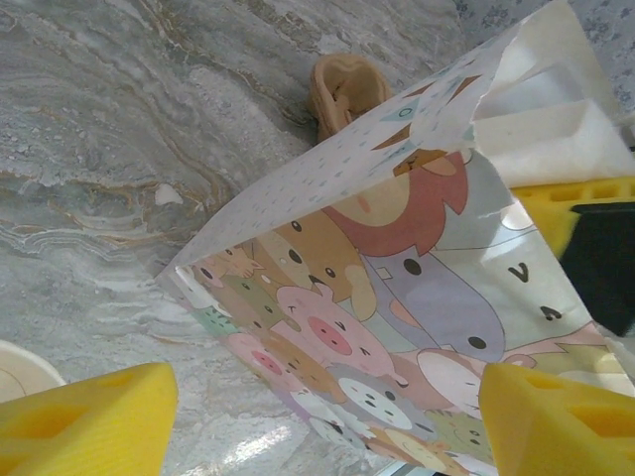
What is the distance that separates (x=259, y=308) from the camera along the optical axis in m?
0.216

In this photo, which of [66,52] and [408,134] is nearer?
[408,134]

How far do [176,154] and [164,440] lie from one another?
276 millimetres

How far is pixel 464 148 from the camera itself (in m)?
0.085

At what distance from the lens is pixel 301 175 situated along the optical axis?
0.185m

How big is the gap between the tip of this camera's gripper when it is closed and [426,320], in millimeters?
53

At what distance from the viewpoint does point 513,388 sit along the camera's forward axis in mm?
77

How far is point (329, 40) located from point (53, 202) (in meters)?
0.359

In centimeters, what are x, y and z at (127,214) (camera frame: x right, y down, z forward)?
(-14.6, -1.8, 29.0)

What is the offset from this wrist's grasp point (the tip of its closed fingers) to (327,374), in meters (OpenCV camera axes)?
(0.002, 0.044, 0.132)

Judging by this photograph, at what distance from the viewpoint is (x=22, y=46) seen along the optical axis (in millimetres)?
271

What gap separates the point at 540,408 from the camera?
0.224ft

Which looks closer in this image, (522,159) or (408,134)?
(408,134)

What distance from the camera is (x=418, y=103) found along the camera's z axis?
14.8 cm

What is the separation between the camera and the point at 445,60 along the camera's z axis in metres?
0.638

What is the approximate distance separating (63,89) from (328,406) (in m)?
0.299

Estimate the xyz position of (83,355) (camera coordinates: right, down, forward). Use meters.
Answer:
(-0.158, 0.077, 0.255)

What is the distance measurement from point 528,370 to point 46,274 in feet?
0.923

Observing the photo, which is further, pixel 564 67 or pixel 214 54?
pixel 214 54

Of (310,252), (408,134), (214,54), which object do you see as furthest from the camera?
(214,54)

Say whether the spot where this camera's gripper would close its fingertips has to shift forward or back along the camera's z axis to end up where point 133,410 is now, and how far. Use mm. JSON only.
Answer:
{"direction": "back", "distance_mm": 18}

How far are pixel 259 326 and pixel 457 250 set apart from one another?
16.0 centimetres

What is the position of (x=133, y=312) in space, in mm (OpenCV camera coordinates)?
(-136, 53, 278)

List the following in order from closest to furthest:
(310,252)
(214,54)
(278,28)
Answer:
(310,252) < (214,54) < (278,28)

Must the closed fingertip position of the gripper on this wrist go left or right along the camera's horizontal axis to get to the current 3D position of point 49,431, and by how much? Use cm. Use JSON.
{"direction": "left", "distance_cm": 5.2}

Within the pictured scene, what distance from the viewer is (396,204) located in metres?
0.106

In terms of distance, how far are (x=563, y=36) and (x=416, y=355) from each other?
0.458 feet
